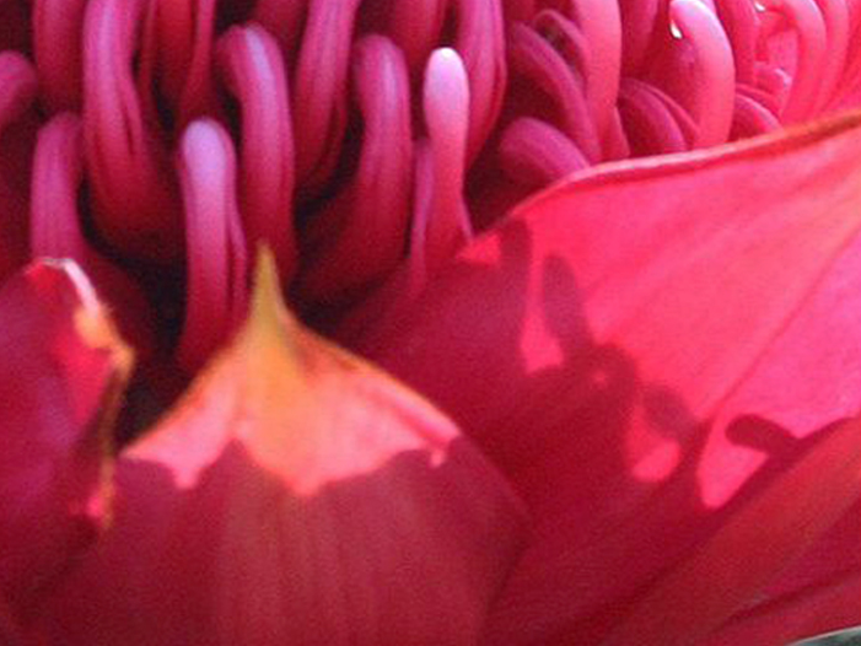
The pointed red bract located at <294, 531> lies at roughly 20.8 cm from the camera.
